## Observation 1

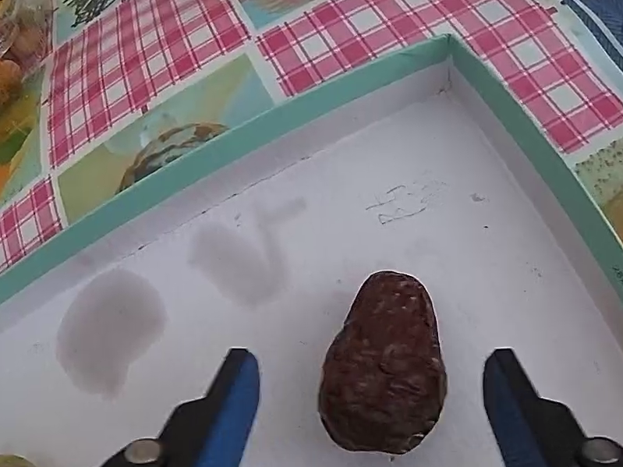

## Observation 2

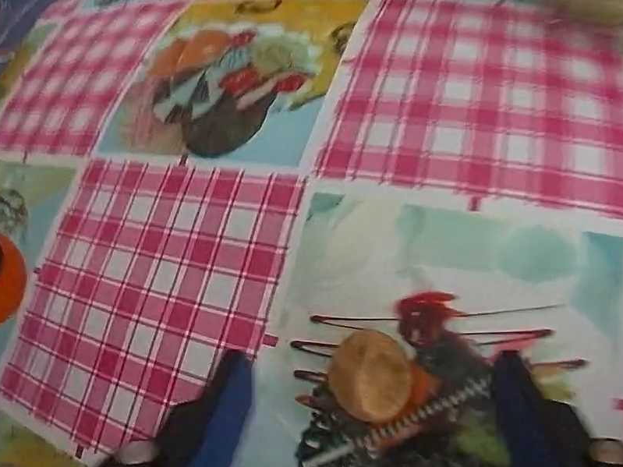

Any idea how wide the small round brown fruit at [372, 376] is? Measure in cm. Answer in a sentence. My estimate is 2.6 cm.
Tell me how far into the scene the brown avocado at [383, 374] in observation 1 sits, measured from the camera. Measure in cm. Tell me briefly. About 12.3 cm from the camera.
